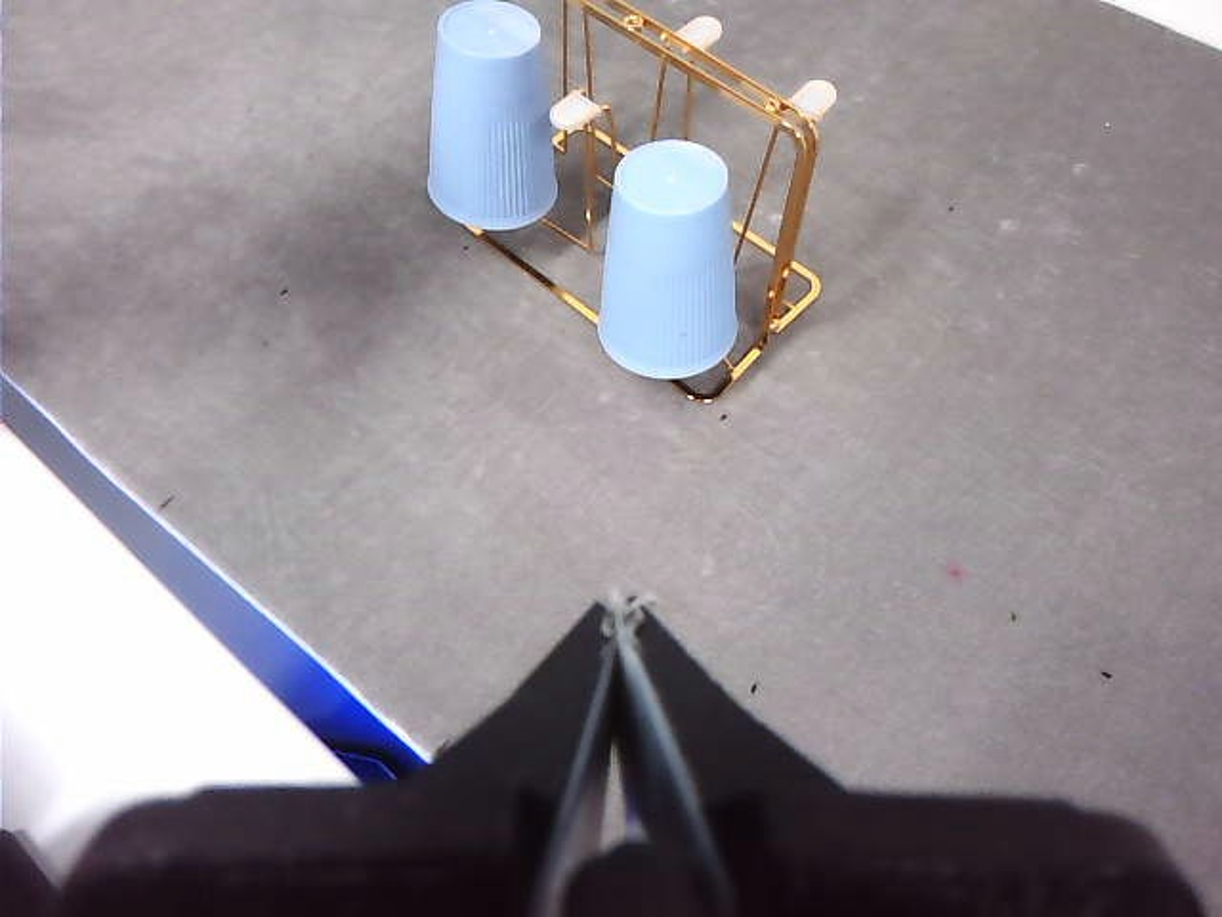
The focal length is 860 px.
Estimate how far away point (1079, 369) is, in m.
0.539
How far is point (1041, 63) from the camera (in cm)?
66.6
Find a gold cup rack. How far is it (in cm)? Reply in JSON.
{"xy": [680, 48], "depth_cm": 43.8}
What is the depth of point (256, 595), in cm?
46.3
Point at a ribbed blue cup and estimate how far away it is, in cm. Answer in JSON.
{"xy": [669, 319], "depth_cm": 44.9}
